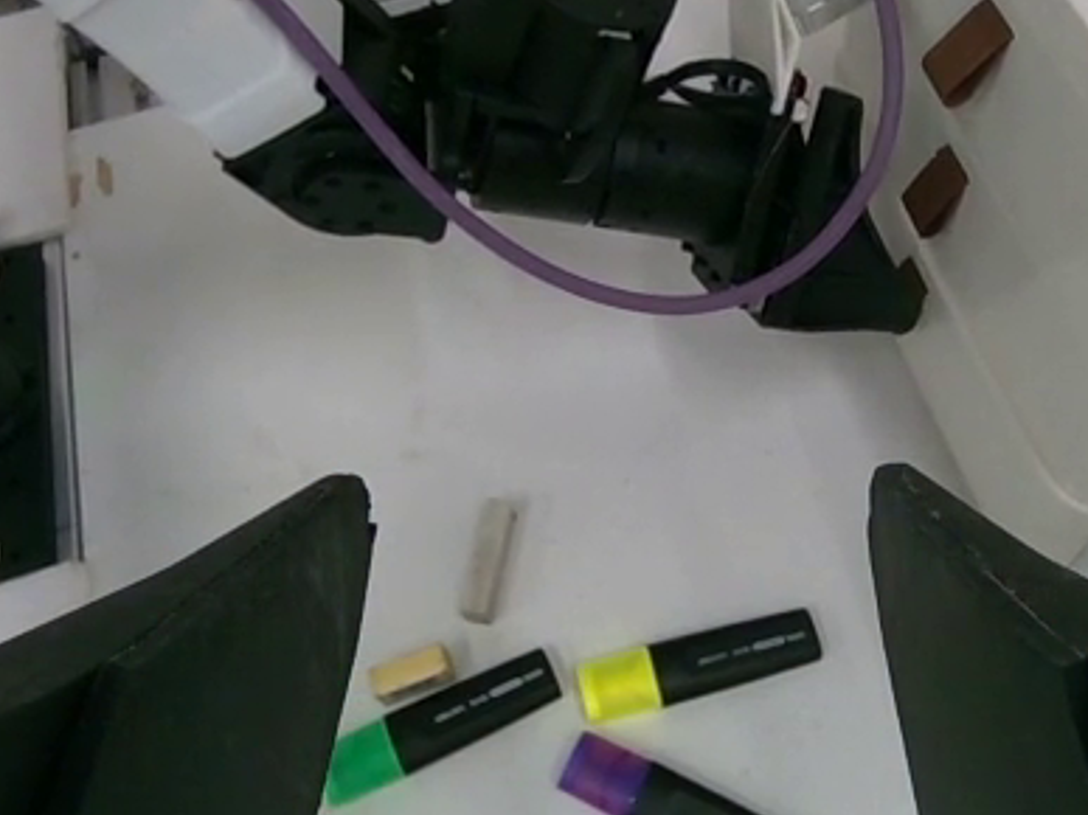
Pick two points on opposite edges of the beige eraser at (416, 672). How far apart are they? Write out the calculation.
True size ≈ 3.5 cm
Opposite edges: (372, 689), (451, 659)
Size in the image = √((451 - 372)² + (689 - 659)²) = 85 px
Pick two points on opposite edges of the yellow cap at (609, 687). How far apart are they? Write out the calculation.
True size ≈ 3.1 cm
Opposite edges: (583, 694), (654, 676)
Size in the image = √((654 - 583)² + (694 - 676)²) = 73 px
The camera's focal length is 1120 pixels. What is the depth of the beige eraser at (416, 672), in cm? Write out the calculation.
Depth = focal length × true size / size in the image = 1120 × 3.5 / 85 = 46.1 cm
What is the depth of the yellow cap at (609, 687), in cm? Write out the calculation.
Depth = focal length × true size / size in the image = 1120 × 3.1 / 73 = 47.6 cm
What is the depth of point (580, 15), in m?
0.365
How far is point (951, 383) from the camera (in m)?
0.503
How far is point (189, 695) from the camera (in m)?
0.092
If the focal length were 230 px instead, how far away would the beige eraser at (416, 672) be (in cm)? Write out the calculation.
Depth = focal length × true size / size in the image = 230 × 3.5 / 85 = 9.5 cm
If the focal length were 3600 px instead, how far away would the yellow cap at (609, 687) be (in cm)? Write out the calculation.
Depth = focal length × true size / size in the image = 3600 × 3.1 / 73 = 152.9 cm
